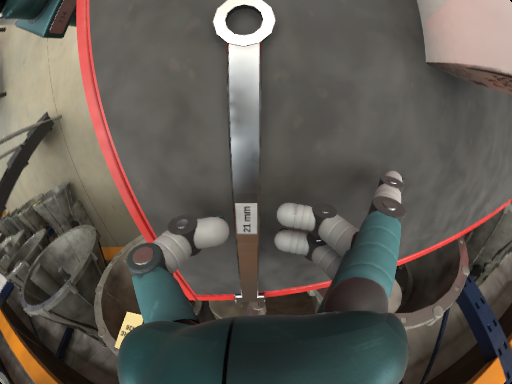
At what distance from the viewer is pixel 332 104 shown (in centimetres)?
10.9

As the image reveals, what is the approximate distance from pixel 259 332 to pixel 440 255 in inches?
21.50

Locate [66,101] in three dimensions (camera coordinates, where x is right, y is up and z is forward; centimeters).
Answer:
(-147.4, 70.4, 84.4)

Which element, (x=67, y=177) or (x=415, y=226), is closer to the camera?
(x=415, y=226)

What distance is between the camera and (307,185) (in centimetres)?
13.9

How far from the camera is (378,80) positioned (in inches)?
3.87

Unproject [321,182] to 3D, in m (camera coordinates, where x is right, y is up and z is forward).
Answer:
(0.049, 0.007, 0.138)

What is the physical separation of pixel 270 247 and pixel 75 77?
5.617ft

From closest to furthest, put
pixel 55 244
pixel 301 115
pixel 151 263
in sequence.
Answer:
pixel 151 263
pixel 301 115
pixel 55 244

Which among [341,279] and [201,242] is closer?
[341,279]

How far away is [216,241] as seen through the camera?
11.7 cm

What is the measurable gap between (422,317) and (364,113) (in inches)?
12.58

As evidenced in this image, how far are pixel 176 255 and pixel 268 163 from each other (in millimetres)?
83

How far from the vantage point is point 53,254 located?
1.605 feet

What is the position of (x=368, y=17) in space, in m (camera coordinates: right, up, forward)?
(0.076, 0.118, 0.075)

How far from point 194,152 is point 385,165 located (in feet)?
0.484

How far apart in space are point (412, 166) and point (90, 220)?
2178 mm

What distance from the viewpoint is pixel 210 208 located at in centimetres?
14.8

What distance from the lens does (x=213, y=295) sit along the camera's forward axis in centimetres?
22.0

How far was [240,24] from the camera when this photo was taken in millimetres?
84

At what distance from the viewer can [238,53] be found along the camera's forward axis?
9.1 cm

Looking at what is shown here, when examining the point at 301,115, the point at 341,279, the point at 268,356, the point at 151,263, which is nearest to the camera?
the point at 268,356

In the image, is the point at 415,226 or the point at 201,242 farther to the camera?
the point at 415,226
